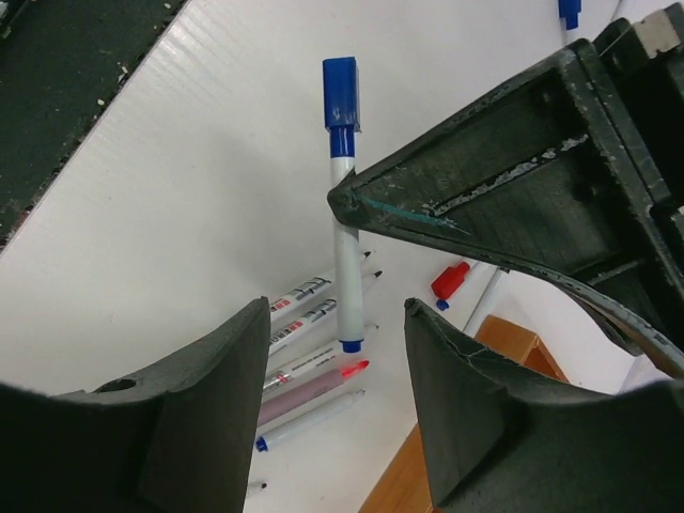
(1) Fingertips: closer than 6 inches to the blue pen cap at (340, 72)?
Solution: Yep
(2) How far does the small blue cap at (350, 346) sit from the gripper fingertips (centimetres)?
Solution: 1.7 centimetres
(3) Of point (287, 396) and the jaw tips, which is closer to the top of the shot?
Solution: The jaw tips
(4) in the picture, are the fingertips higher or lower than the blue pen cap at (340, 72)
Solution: Lower
